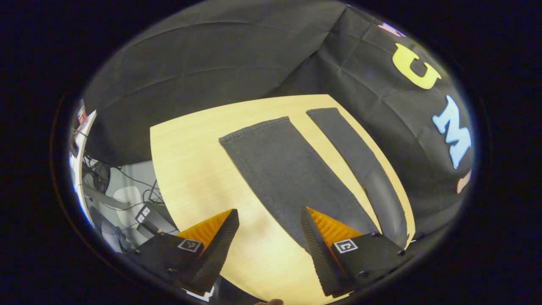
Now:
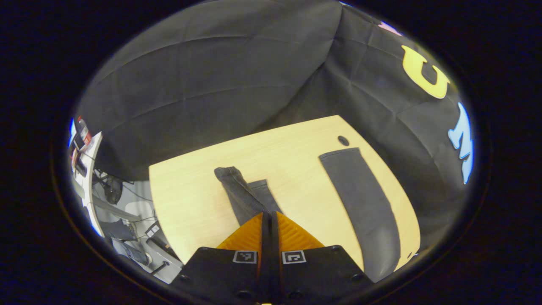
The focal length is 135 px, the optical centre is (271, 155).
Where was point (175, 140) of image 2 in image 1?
[169, 116]
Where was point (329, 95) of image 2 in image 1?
[319, 79]
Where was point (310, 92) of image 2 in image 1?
[301, 76]
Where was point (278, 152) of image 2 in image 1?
[283, 114]
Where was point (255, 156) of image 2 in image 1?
[263, 115]
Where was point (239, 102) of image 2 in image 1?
[235, 80]
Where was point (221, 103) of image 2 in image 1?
[218, 80]
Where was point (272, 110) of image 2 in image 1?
[264, 90]
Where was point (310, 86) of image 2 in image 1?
[301, 70]
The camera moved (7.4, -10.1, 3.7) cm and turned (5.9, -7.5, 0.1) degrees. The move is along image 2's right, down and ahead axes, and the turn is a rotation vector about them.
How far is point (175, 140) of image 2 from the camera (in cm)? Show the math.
In image 1: (169, 116)
Lens distortion: too large to triangulate
Estimated depth ≈ 74.6 cm
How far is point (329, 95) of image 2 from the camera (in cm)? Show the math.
In image 1: (319, 79)
Lens distortion: too large to triangulate
Estimated depth ≈ 90.0 cm
